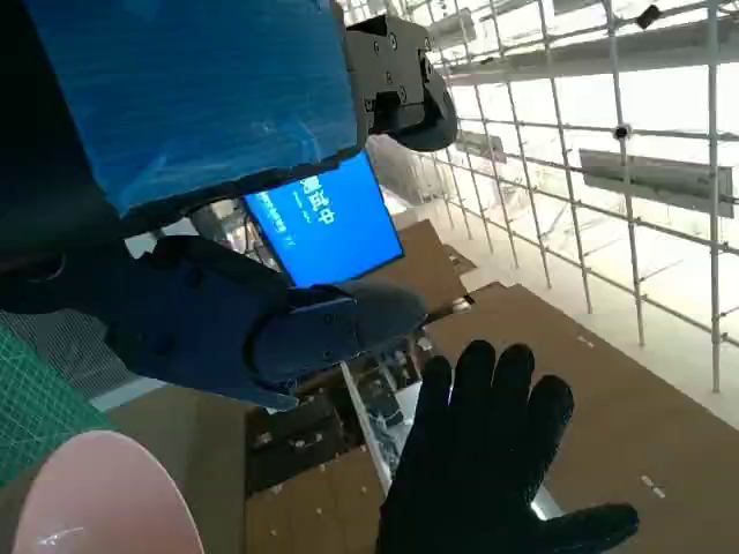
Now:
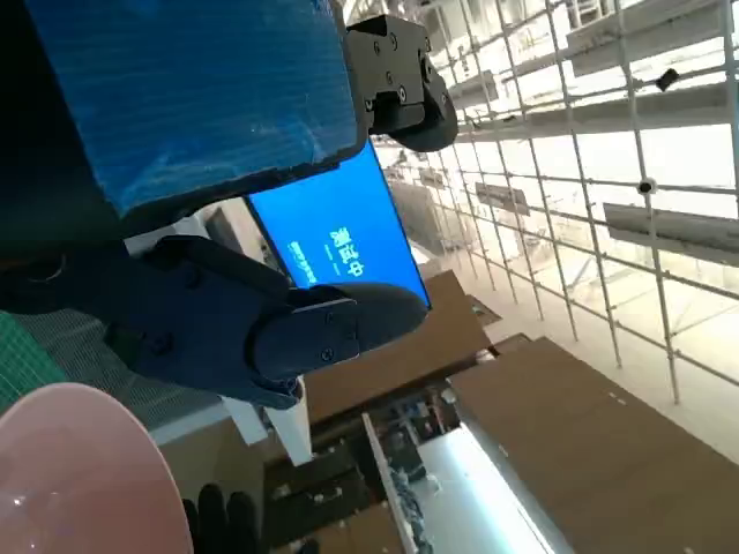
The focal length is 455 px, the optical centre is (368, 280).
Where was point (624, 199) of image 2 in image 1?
[600, 145]
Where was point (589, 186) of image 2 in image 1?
[566, 132]
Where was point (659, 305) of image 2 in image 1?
[630, 251]
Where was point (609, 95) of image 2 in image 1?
[589, 34]
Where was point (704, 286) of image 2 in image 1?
[674, 232]
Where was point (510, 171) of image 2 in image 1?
[488, 117]
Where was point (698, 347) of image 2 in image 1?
[664, 292]
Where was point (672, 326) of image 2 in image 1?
[641, 271]
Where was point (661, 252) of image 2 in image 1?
[633, 198]
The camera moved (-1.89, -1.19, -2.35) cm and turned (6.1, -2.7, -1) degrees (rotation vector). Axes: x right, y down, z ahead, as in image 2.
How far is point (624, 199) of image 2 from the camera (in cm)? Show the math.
Same point in image 1: (600, 145)
Lens distortion: small
Without the rotation = (600, 145) rotated by (-6.1, 2.7, 1) degrees = (623, 198)
Parallax in x = 623 - 624 = -1 px, too small to triangulate
Estimated depth ≈ 351.4 cm
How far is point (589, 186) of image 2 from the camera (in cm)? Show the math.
Same point in image 1: (566, 132)
Lens distortion: small
Without the rotation = (566, 132) rotated by (-6.1, 2.7, 1) degrees = (588, 185)
Parallax in x = 588 - 589 = -1 px, too small to triangulate
Estimated depth ≈ 381.6 cm
